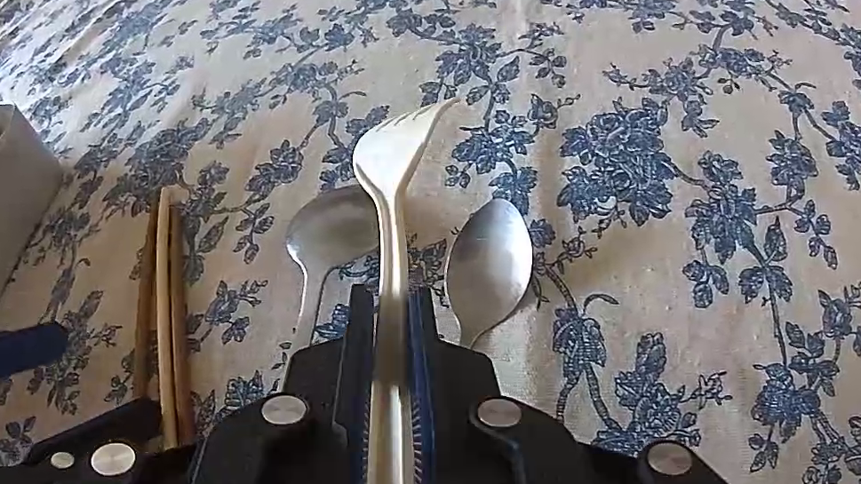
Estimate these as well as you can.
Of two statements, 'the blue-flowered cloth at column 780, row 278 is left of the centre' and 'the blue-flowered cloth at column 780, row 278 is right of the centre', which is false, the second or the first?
The first.

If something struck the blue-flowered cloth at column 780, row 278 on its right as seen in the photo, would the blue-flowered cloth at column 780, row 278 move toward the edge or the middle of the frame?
The middle.

